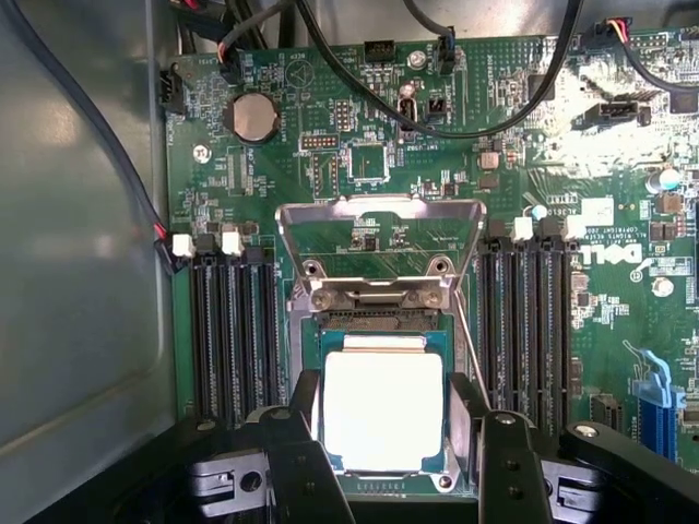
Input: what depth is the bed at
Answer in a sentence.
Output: This photo doesn't show any bed.
